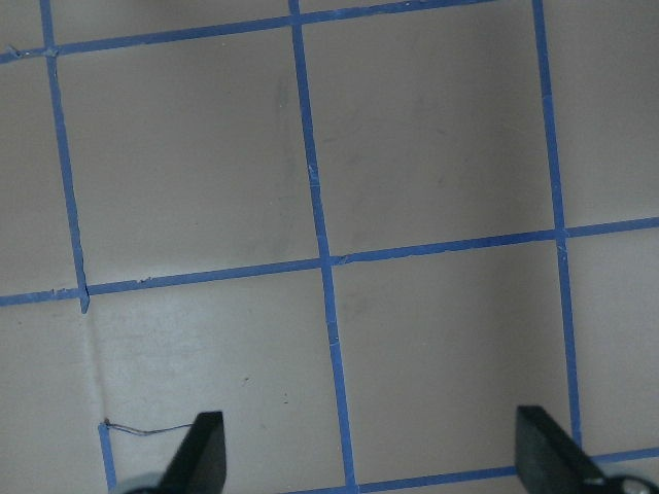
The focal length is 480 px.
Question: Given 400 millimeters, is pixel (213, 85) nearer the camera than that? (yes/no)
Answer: No.

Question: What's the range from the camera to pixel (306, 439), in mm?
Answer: Around 492 millimeters.

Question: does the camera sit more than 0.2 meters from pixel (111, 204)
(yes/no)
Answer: Yes.

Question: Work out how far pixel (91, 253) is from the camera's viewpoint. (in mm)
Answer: Around 481 millimeters.

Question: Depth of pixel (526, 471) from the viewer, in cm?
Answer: Around 13.7 centimeters.

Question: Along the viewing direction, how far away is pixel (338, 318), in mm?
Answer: Around 485 millimeters.

